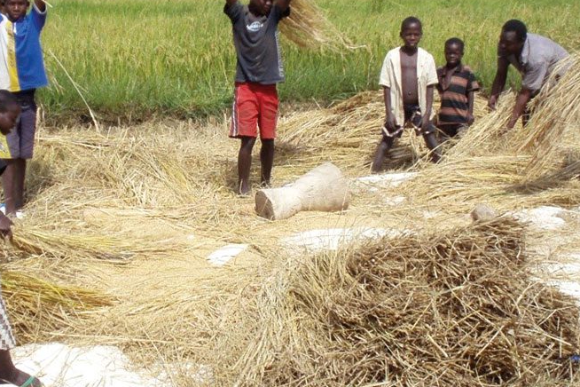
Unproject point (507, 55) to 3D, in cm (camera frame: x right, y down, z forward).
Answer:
(167, -107, 667)

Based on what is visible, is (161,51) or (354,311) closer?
(354,311)

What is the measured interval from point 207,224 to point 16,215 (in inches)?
50.4

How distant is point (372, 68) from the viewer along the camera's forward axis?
30.8 ft

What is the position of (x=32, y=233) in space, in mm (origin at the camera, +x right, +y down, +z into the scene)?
(-1454, 229, 4794)

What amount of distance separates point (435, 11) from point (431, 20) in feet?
5.69

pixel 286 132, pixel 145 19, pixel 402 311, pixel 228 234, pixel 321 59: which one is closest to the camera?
pixel 402 311

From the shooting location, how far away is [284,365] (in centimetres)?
334

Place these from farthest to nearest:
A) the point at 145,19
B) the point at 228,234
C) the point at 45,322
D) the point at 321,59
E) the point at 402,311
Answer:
1. the point at 145,19
2. the point at 321,59
3. the point at 228,234
4. the point at 45,322
5. the point at 402,311

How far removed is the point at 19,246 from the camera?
4678 mm

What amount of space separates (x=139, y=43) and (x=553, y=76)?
560 cm

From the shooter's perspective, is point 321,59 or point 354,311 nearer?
point 354,311

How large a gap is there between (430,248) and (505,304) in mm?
374

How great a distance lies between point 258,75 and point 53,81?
249 cm

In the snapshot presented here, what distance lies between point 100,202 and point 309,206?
4.85 feet

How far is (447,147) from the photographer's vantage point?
7.08m

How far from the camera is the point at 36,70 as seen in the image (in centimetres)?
574

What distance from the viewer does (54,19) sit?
13.7 meters

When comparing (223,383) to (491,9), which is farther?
(491,9)

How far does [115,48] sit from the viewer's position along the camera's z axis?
9904mm

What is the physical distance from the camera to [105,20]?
1356cm

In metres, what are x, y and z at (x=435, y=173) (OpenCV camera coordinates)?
(1.11, -0.16, 6.64)

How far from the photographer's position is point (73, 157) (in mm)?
6622
